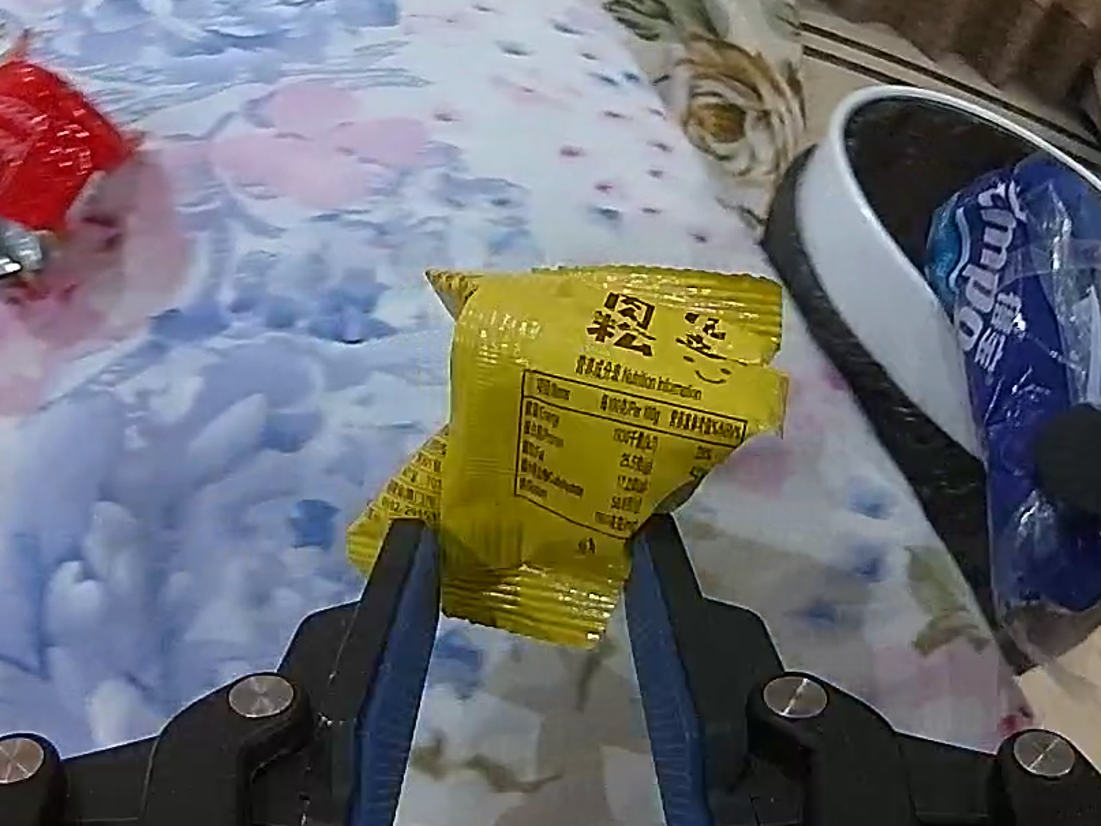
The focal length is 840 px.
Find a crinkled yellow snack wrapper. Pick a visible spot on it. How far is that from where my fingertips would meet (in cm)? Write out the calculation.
Where the fingertips would meet: at (521, 546), depth ≈ 13.1 cm
Crinkled yellow snack wrapper: at (564, 425), depth ≈ 11.1 cm
Ahead = object depth − fingertip depth = 11.1 − 13.1 = -2.0 cm
Right of the fingertips ≈ 0.6 cm
Down from the fingertips ≈ -2.2 cm
Straight-line distance = √(ahead² + right² + down²) = √((-2.0)² + 0.6² + (-2.2)²) = 3.0 cm
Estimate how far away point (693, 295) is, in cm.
13.4
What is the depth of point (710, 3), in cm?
64.6
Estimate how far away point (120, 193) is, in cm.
23.1
